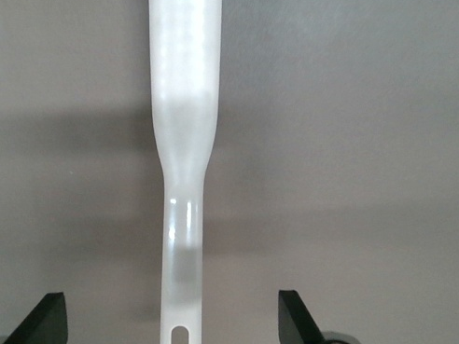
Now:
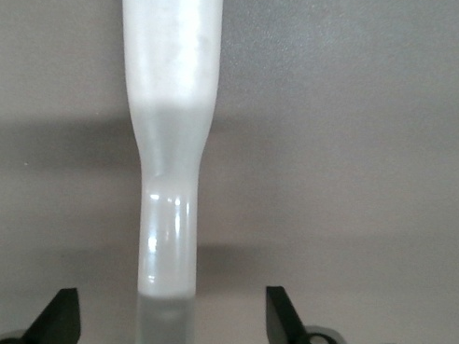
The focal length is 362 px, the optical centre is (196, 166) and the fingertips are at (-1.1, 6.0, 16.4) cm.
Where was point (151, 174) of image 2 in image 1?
[169, 179]
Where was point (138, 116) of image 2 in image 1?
[159, 122]
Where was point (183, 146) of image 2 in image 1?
[194, 152]
